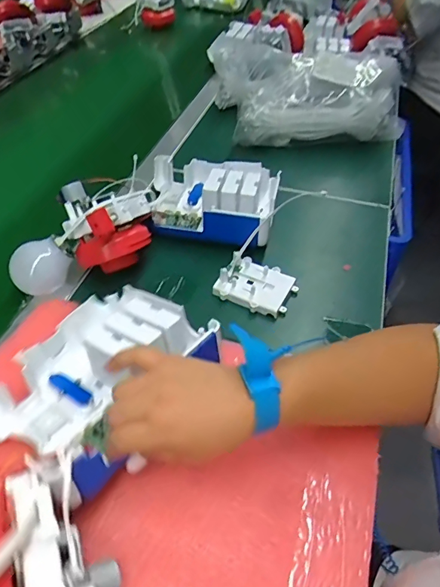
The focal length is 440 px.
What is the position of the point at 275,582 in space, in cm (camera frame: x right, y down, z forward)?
(3.9, 20.4, 31.1)

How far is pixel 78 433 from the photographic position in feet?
1.193

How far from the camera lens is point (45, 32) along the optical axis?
107.5 centimetres

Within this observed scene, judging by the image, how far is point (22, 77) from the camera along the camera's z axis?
103.0 cm

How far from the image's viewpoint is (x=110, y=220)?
0.468 m

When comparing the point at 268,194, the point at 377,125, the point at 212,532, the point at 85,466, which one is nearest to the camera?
the point at 85,466

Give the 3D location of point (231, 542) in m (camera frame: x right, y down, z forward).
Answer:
(0.008, 0.186, 0.330)

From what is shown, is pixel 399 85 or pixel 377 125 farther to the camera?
pixel 399 85

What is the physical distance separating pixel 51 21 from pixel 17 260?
3.007ft

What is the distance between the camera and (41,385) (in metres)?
0.399

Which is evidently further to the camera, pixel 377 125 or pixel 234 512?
pixel 377 125

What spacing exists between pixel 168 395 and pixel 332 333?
0.237 metres

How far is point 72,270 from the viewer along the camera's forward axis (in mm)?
518

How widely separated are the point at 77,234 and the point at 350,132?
47.9cm

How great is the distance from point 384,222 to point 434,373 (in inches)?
13.30

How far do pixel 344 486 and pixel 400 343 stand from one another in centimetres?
12.5

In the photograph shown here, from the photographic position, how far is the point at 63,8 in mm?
1101

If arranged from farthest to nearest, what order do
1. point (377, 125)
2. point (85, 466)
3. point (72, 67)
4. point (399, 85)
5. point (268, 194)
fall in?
point (72, 67), point (399, 85), point (377, 125), point (268, 194), point (85, 466)

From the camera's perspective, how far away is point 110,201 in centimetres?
52.1

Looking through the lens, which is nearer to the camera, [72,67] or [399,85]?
[399,85]

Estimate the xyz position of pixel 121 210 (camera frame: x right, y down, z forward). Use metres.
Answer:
(-0.107, -0.090, 0.480)

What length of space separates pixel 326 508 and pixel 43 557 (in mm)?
205

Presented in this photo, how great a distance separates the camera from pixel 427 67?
3.455 feet
